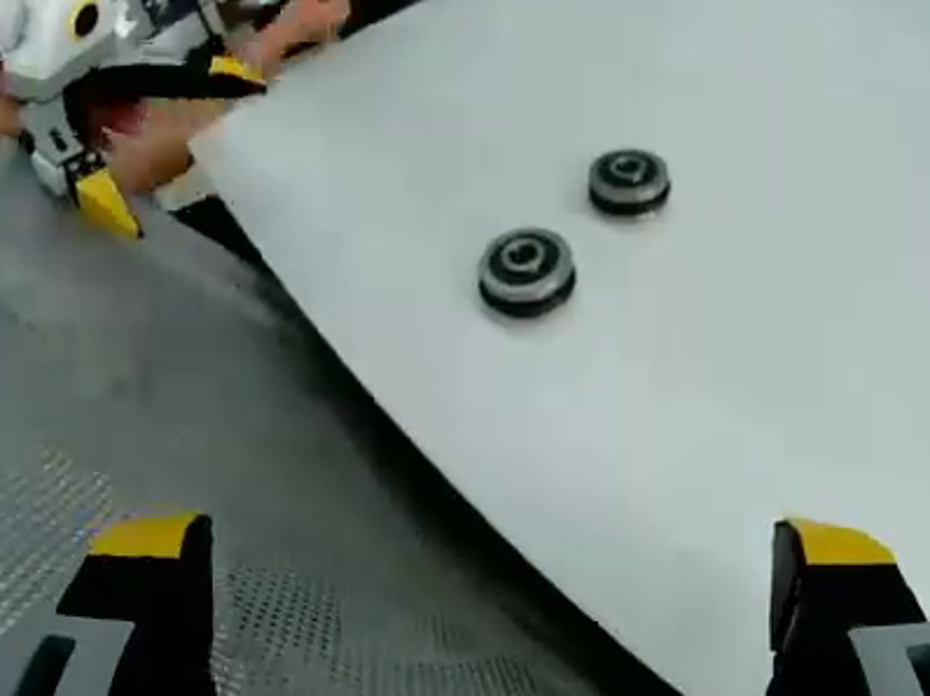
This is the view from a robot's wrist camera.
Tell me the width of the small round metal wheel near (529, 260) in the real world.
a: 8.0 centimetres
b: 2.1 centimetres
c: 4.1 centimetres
c: 4.1 centimetres

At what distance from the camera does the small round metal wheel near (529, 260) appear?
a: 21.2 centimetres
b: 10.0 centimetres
a: 21.2 centimetres

